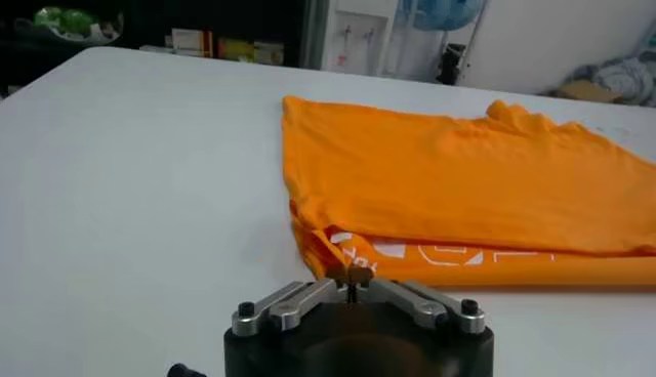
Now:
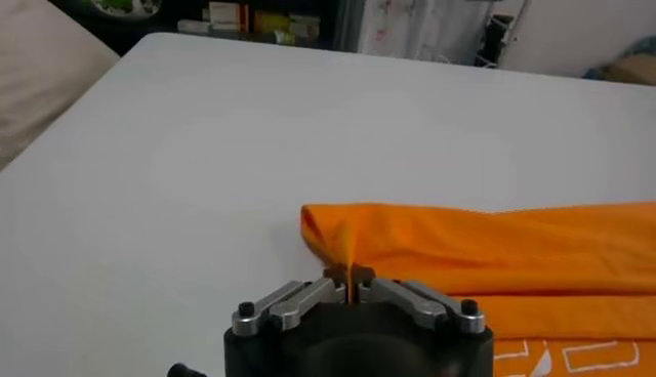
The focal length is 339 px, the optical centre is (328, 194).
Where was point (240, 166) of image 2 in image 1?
[170, 169]
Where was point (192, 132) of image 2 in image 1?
[122, 138]
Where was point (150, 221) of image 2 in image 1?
[58, 224]
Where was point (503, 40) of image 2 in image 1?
[458, 66]
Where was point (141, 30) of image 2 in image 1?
hidden
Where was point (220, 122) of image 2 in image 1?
[155, 129]
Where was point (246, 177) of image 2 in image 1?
[175, 180]
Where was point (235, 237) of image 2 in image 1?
[153, 237]
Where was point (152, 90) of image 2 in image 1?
[85, 99]
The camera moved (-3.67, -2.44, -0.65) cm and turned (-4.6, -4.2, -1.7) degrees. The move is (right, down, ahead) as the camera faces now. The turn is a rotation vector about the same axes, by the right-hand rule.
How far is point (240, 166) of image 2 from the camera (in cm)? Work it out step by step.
Same point in image 1: (170, 169)
Lens distortion: small
Corrected for the turn = (170, 169) rotated by (4.6, 4.2, 1.7) degrees = (199, 138)
Shift in x = 199 − 240 = -41 px
Pixels from centre = 199 − 328 = -129 px
Depth = (focal length × move right − pixels from centre × move ahead) ÷ shift = (339 × (-3.67) − (-129) × (-0.65)) ÷ (-41) = (-1244.13 − 83.85) ÷ (-41) = -1327.98 ÷ (-41) = 32.4 cm
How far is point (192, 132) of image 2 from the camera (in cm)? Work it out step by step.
Same point in image 1: (122, 138)
Lens distortion: small
Corrected for the turn = (122, 138) rotated by (4.6, 4.2, 1.7) degrees = (154, 107)
Shift in x = 154 − 192 = -38 px
Pixels from centre = 154 − 328 = -174 px
Depth = (focal length × move right − pixels from centre × move ahead) ÷ shift = (339 × (-3.67) − (-174) × (-0.65)) ÷ (-38) = (-1244.13 − 113.1) ÷ (-38) = -1357.23 ÷ (-38) = 35.7 cm
